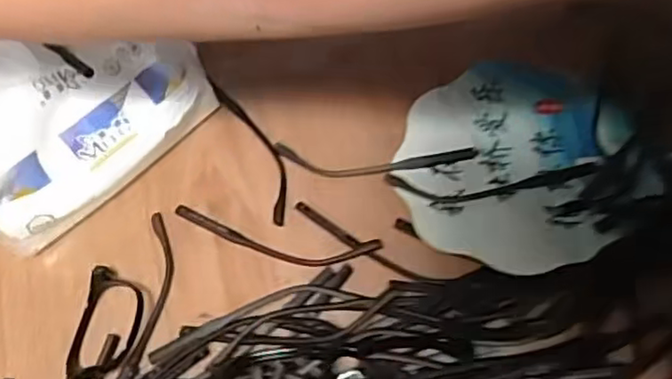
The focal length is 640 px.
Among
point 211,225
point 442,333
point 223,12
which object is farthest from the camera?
point 211,225

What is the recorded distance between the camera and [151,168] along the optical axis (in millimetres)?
431

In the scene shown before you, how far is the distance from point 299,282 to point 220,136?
120mm

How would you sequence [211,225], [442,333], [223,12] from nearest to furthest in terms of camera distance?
[223,12]
[442,333]
[211,225]

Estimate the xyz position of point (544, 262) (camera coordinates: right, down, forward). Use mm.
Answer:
(118, 41, 362)

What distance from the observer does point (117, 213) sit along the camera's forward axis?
41.8 centimetres

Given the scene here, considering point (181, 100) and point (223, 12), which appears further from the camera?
point (181, 100)

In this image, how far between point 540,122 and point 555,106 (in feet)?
0.053

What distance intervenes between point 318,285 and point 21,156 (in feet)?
0.623

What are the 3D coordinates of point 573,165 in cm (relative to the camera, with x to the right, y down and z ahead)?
(15.0, -1.5, 40.4)

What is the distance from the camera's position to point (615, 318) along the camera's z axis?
1.172ft

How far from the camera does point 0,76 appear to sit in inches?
14.76

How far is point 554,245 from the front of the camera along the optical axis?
370 millimetres

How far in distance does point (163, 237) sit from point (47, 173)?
7.9cm

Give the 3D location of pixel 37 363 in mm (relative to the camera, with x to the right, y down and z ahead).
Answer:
(-176, 102, 378)

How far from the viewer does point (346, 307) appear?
372 mm

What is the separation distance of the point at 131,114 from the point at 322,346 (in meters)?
0.189

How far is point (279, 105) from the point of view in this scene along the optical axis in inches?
17.58

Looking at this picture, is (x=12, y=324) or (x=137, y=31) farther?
(x=12, y=324)

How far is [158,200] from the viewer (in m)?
0.420

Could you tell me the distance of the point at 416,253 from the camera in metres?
0.384

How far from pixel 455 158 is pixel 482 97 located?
5.1 cm
